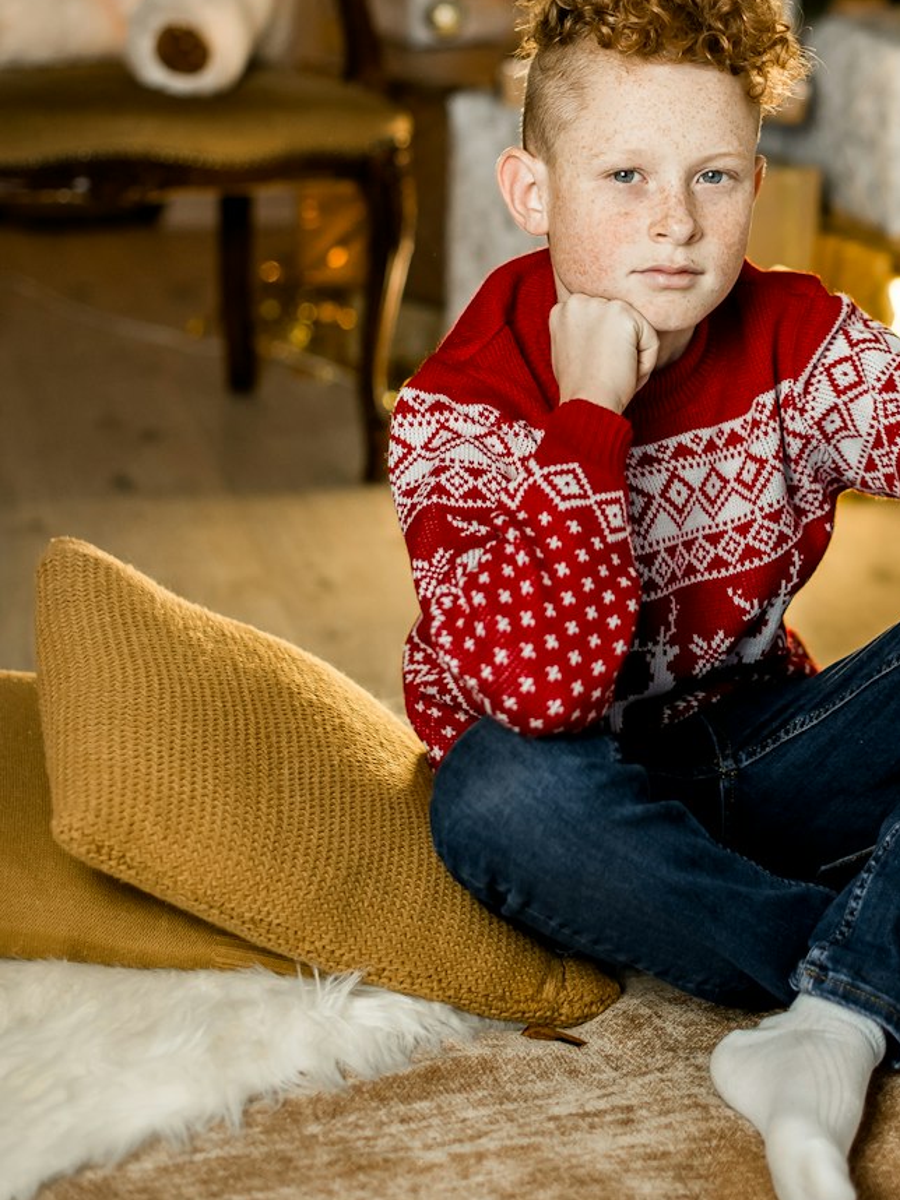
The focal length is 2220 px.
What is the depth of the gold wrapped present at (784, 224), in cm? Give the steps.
Edges: (793, 166), (778, 268)
Real size ≈ 14.4 cm
Size in the image = √((793 − 778)² + (268 − 166)²) = 103 px
Depth = focal length × real size ÷ size in the image = 2220 × 14.4 ÷ 103 = 310.4 cm
